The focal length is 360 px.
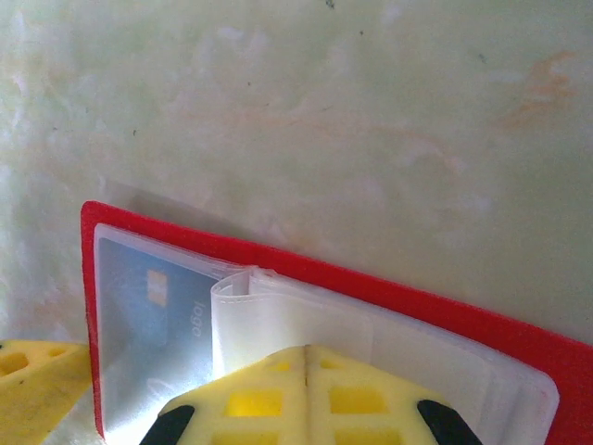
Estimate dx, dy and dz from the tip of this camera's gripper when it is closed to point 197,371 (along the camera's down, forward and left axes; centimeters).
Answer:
(1.2, 2.5, 3.5)

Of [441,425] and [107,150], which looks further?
[107,150]

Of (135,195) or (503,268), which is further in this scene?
(135,195)

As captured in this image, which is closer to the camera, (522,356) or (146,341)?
(522,356)

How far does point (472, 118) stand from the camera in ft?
0.24

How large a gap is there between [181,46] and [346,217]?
0.07 metres

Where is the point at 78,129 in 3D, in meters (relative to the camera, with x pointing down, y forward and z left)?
(-0.037, 0.141, 0.087)

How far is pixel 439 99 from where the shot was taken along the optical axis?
76 mm

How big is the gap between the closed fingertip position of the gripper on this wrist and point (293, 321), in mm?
12

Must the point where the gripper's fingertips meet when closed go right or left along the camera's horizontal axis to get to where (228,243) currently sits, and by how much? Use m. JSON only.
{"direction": "left", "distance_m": 0.023}

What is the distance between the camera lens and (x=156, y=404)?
0.434 feet

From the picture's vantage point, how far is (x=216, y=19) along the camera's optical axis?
100 mm

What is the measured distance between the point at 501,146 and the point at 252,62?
0.213ft

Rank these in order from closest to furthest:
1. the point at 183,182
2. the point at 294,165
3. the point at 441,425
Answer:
the point at 441,425
the point at 294,165
the point at 183,182

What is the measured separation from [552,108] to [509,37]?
1.6 centimetres

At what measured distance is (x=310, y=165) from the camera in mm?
93

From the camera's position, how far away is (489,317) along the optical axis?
0.08m

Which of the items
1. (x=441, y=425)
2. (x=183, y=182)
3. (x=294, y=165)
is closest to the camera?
(x=441, y=425)

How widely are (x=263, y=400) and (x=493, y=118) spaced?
7.3 cm

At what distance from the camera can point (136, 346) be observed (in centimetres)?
13.1

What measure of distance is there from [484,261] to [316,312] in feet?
0.14

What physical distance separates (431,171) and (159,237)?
0.09 m

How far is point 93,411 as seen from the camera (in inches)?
6.81

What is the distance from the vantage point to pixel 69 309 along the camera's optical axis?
0.550 feet

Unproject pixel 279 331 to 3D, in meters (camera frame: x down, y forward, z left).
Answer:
(0.030, 0.101, 0.006)

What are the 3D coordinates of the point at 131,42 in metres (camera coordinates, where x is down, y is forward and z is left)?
(-0.060, 0.118, 0.056)

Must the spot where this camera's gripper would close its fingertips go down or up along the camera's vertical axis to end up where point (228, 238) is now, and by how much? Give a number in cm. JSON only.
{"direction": "up", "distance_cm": 3.2}
